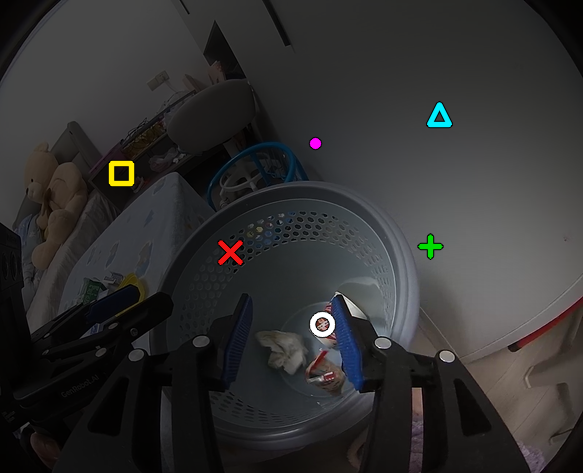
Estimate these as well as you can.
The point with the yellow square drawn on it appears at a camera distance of 1.168 meters.
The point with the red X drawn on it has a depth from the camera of 0.295 meters.
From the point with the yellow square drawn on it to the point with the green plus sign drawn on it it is 1.717 meters.
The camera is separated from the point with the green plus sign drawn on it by 0.312 meters.
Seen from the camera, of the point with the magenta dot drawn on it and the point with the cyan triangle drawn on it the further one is the point with the magenta dot drawn on it.
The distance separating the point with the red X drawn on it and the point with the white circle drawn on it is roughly 0.180 meters.
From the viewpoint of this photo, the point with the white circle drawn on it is 0.338 meters away.
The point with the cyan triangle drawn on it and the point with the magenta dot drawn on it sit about 0.405 meters from each other.
